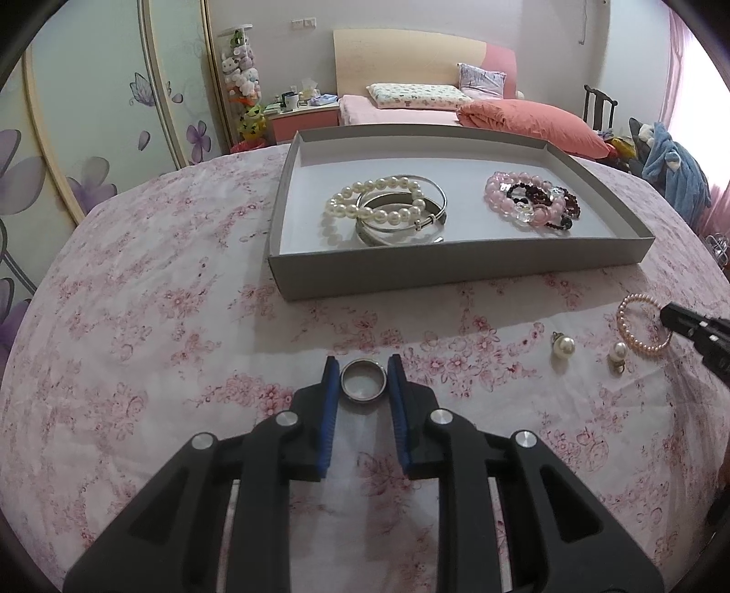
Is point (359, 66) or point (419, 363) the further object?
point (359, 66)

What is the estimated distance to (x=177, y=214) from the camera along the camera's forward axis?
9.10 inches

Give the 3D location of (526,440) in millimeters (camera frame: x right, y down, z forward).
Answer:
(45, 40, 61)

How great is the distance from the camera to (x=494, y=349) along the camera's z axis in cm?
13.4

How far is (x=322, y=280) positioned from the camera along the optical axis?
5.69 inches

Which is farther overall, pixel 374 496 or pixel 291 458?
pixel 374 496

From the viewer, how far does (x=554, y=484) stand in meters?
0.046

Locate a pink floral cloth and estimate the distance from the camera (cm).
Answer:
(160,319), 14.9 cm

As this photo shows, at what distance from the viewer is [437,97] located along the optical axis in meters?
1.404

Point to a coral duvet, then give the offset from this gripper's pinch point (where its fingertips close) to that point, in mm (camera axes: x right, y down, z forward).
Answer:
(525, 121), offset (692, -791, 749)

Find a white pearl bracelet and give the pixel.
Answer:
(365,201)

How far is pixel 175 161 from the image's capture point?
3.593 ft

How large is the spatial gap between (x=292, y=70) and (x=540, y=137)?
1714mm

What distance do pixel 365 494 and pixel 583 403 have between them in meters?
0.121

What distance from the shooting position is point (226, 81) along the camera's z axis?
1.315 metres

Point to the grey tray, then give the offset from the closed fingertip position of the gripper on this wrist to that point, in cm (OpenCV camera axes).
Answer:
(456,267), offset (5.1, -5.1, 1.8)

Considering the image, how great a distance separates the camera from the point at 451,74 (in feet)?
5.135

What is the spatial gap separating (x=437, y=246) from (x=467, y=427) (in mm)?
89

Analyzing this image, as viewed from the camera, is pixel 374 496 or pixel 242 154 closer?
pixel 374 496

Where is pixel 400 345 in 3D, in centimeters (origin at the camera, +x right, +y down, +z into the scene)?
(1.8, 2.4, 13.8)

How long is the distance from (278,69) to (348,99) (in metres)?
0.609

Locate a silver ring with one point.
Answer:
(364, 386)
